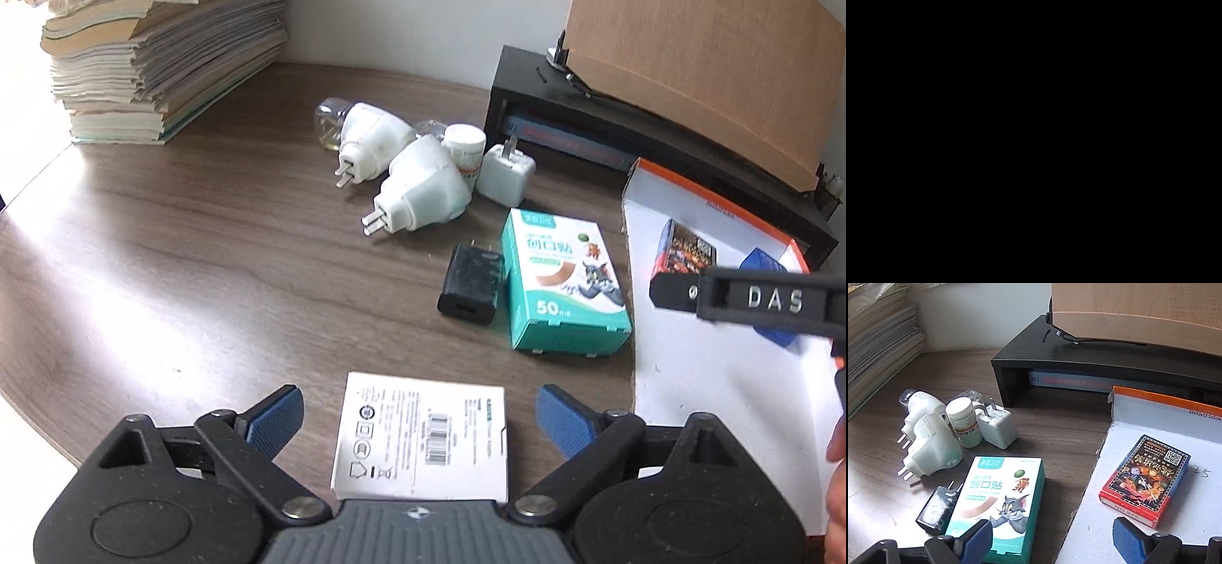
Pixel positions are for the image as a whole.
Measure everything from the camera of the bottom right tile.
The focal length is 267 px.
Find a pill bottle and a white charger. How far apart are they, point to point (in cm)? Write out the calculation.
Pill bottle: pixel (963, 423), depth: about 29.0 cm
White charger: pixel (997, 426), depth: about 28.4 cm
Gap across the image: about 4.2 cm
Depth gap = 29.0 - 28.4 = 0.6 cm
Distance = sqrt(gap across the image^2 + depth gap^2) = sqrt(4.2^2 + 0.6^2) = 4.2 cm
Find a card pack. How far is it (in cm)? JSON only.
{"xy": [1146, 482], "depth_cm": 22.9}
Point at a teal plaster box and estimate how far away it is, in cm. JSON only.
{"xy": [997, 507], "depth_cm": 21.7}
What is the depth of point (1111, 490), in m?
0.230
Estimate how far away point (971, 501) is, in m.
0.224
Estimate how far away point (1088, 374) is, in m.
0.354
